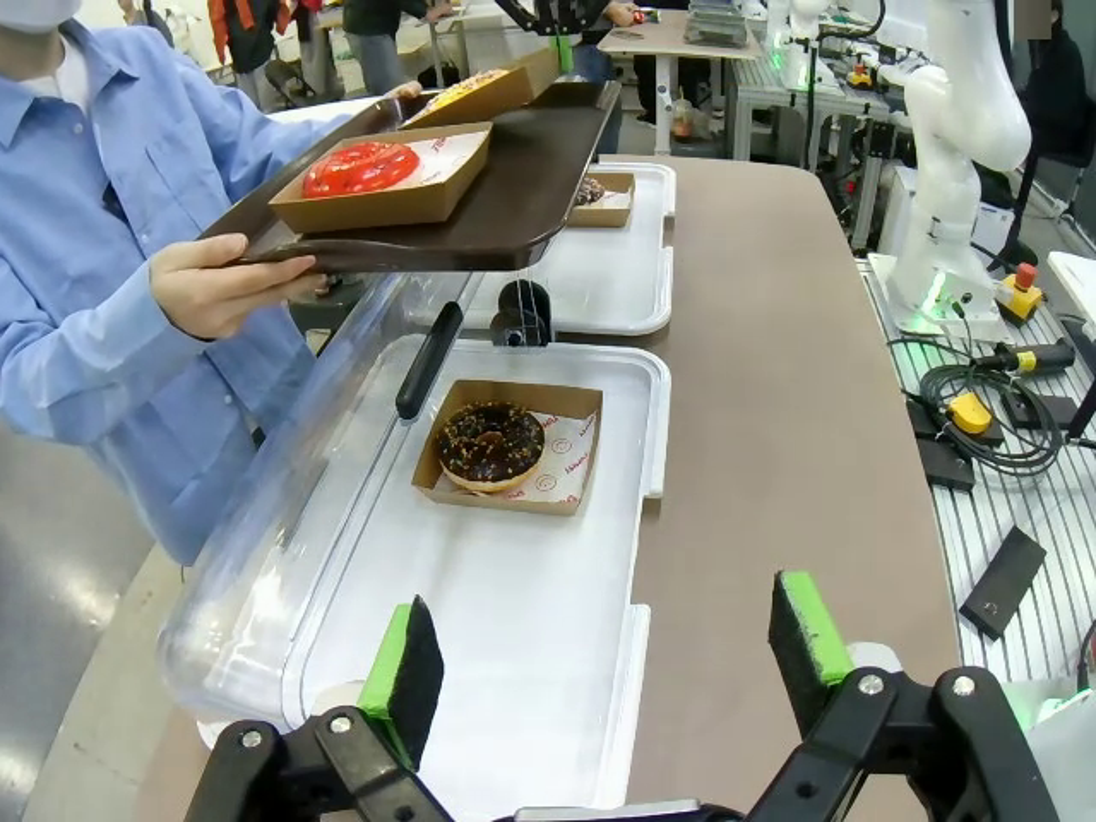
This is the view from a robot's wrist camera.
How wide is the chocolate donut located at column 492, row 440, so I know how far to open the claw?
Something like 9.5 centimeters.

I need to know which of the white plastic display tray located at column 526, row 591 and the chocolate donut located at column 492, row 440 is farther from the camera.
I think the chocolate donut.

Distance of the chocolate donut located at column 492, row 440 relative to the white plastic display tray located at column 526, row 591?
I get 14.6 centimeters.

